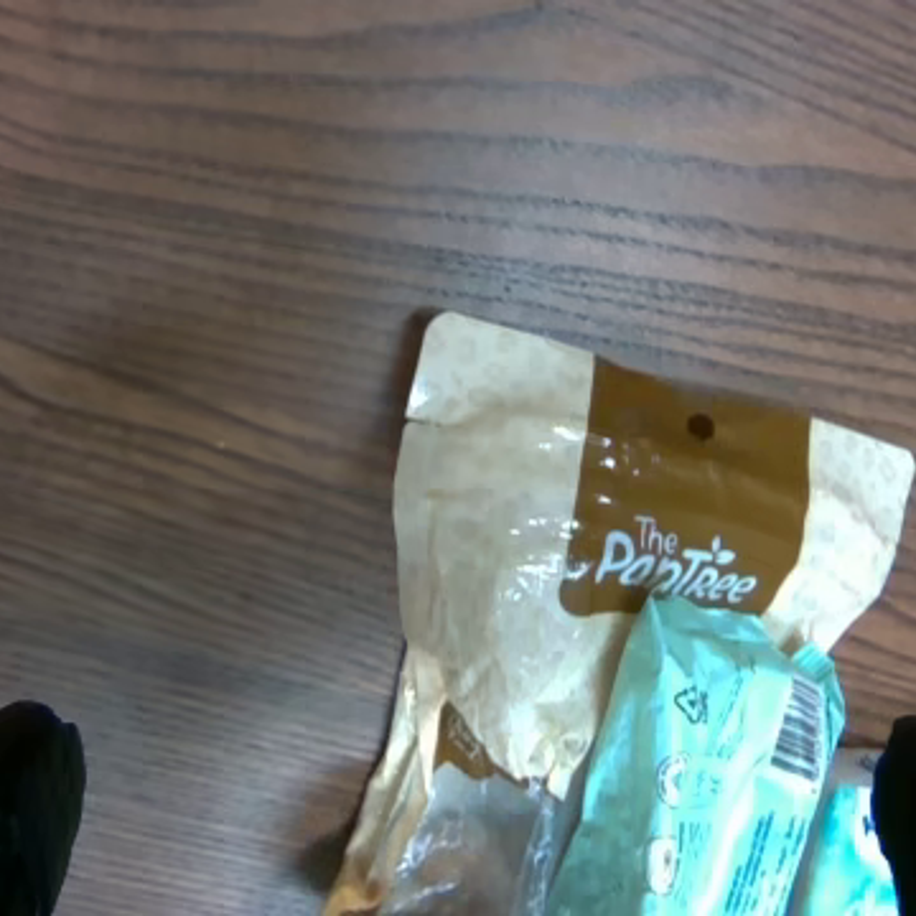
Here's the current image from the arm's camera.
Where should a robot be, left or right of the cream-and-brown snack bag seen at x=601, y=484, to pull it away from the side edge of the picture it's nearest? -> left
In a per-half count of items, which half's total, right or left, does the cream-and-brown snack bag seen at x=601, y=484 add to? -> right
